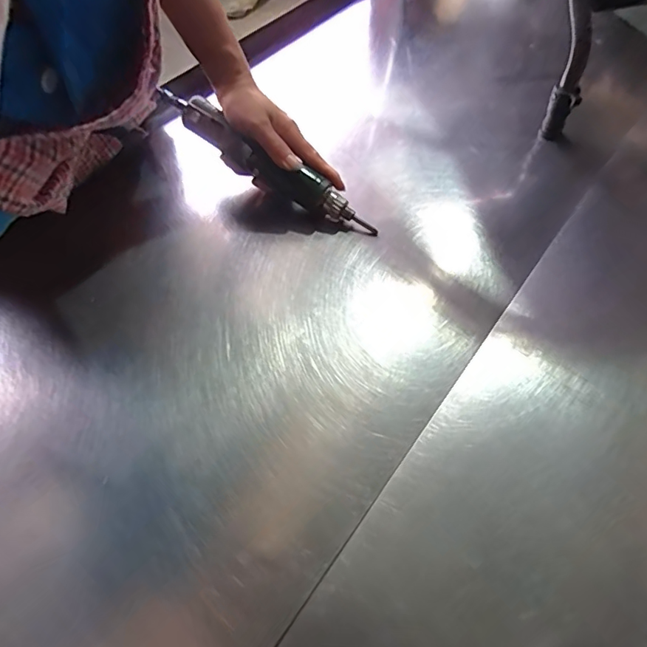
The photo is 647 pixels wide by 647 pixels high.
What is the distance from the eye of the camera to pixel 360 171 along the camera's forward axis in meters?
0.60

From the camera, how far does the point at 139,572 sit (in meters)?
0.35

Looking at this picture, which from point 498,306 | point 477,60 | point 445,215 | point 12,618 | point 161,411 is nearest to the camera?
point 12,618

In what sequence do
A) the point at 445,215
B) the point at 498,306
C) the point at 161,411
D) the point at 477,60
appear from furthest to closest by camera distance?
the point at 477,60, the point at 445,215, the point at 498,306, the point at 161,411

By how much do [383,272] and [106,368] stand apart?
0.929 ft

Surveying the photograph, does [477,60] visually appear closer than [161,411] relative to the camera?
No

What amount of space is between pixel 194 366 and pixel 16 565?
192mm

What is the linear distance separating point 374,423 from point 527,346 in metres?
0.16

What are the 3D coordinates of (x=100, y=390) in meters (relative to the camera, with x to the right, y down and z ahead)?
(-0.197, 0.059, 0.434)

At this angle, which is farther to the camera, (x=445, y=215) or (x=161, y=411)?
(x=445, y=215)

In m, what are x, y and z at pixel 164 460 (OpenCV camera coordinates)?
(-0.129, 0.111, 0.398)

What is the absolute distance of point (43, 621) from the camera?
1.093 ft

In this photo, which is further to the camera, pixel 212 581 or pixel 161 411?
pixel 161 411

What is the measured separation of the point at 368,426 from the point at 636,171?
0.95m

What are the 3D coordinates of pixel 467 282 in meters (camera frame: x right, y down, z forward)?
(0.145, -0.041, 0.494)

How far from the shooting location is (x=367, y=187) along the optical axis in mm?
579

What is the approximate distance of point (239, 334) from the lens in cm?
45.8

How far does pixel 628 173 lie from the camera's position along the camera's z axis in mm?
1034

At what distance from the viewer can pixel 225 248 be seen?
52.6cm

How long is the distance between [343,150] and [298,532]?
454mm

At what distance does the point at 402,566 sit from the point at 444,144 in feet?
1.61

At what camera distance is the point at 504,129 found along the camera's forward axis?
63.9 centimetres

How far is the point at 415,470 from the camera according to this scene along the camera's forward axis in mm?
390
